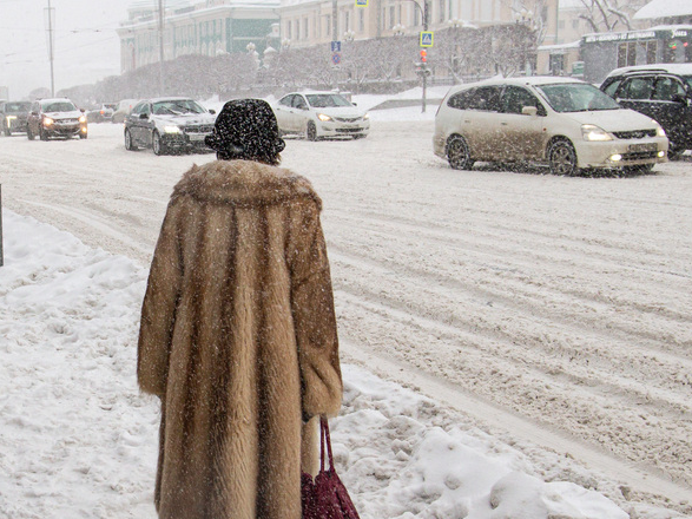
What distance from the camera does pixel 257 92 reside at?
58136 millimetres

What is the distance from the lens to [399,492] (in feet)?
13.2

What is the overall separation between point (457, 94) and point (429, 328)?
1088cm

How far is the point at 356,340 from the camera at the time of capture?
6.27 metres

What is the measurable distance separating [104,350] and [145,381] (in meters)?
3.53

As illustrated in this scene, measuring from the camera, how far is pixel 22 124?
122ft

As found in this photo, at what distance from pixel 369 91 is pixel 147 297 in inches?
1924

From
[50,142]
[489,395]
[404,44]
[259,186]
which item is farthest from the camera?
[404,44]

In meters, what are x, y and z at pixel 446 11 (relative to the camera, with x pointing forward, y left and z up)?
(72.29, -7.83, 19.35)

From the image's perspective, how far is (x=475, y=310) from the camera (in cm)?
682

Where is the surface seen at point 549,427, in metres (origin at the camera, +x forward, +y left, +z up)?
(4.63, -1.03, -0.85)

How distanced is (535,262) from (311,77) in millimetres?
50873

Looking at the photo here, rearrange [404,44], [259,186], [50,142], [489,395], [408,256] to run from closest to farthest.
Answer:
[259,186] → [489,395] → [408,256] → [50,142] → [404,44]

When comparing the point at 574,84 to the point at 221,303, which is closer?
the point at 221,303

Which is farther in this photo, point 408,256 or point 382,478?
point 408,256

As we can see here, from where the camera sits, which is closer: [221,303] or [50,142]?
[221,303]

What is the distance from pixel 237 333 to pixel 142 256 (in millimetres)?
6782

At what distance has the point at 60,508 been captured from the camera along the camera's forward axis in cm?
393

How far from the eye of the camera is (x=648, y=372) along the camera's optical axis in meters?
5.35

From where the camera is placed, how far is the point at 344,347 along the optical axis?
20.0 ft

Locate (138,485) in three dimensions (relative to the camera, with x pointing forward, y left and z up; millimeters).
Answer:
(4213, 942, -1025)

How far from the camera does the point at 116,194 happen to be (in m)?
14.5

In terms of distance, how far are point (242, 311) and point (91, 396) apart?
2990mm
